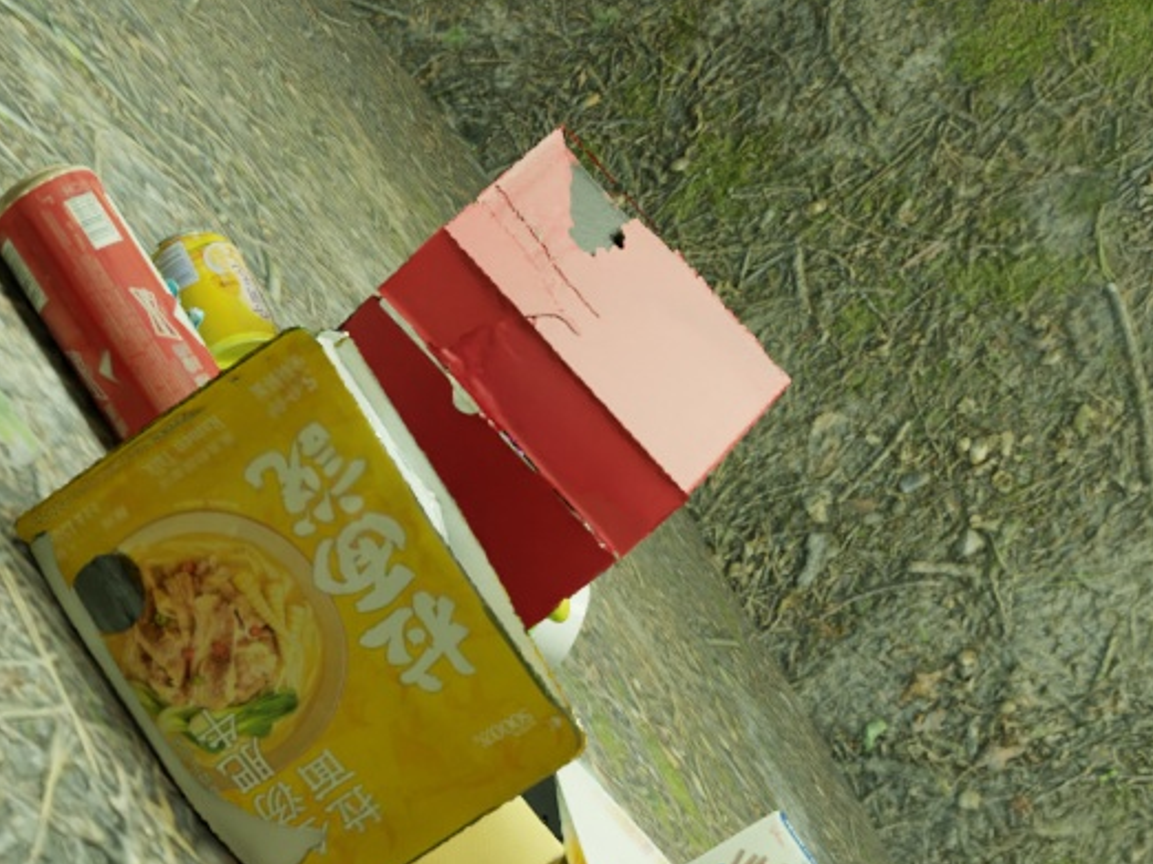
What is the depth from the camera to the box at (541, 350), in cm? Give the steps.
Opposite edges: (429, 237), (674, 514)
True size across the view: about 21.7 cm
Size in pixels = sqrt((674 - 429)^2 + (514 - 237)^2) = 370 px
Focal length: about 2030 px
Distance from the camera = focal length * true size / size in pixels = 2030 * 21.7 / 370 = 119.1 cm
